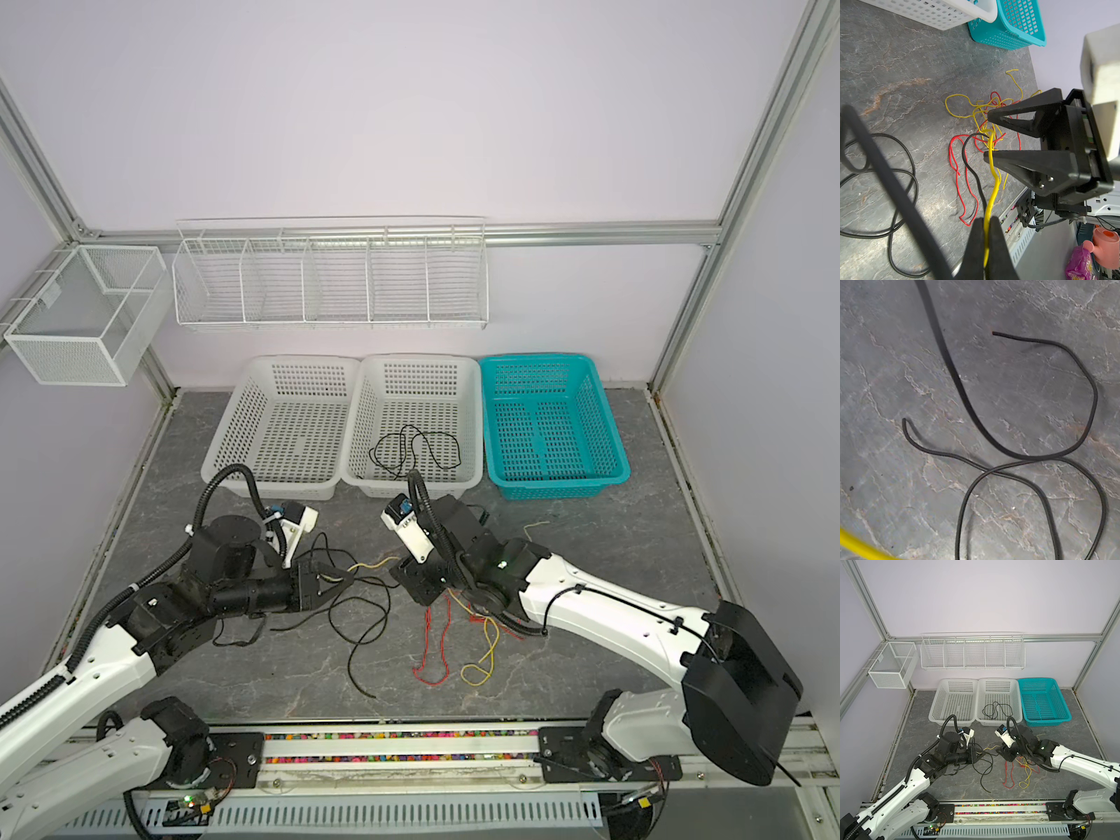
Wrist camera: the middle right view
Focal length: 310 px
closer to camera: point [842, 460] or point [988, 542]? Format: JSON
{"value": "point [988, 542]"}

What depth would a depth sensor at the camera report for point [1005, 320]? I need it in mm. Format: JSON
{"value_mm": 327}

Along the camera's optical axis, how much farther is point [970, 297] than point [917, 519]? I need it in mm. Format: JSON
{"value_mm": 74}

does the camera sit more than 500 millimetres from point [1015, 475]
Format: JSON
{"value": false}

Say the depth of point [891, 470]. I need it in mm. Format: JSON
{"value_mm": 315}

